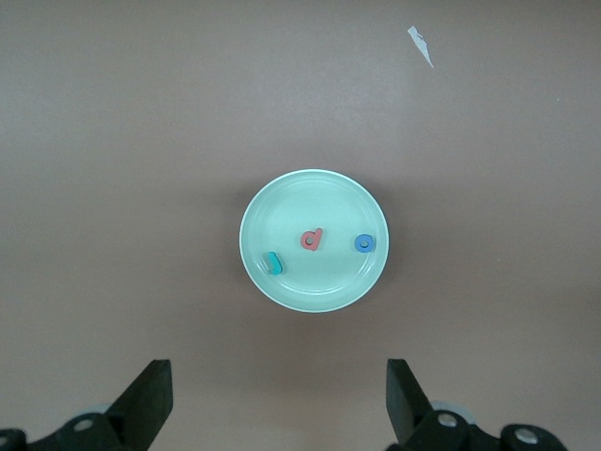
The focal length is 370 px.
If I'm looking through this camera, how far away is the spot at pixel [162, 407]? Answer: 14.1 cm
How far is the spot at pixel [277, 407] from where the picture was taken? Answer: 57.1 cm
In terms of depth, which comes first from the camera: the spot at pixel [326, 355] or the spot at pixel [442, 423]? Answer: the spot at pixel [442, 423]
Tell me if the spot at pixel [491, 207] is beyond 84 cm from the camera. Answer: no
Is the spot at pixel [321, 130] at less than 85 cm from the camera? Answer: yes
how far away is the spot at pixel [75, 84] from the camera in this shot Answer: 47.9 cm
